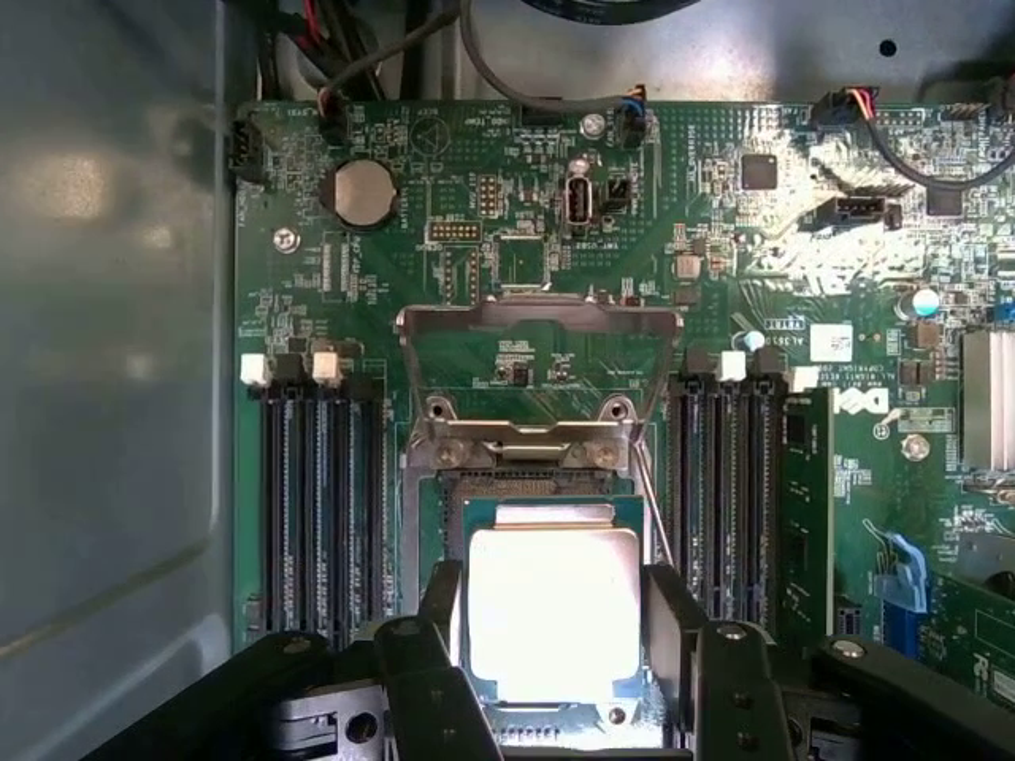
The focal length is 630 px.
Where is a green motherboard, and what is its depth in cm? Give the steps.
Position in the image: (746, 229)
Edges: (234, 401), (961, 405)
Size in pixels = √((961 − 234)² + (405 − 401)²) = 727 px
True size ≈ 22.7 cm
Distance = focal length × true size / size in pixels = 630 × 22.7 / 727 = 19.7 cm
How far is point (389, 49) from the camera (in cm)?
16.6
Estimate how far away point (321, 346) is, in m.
0.193
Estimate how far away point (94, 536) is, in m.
0.132
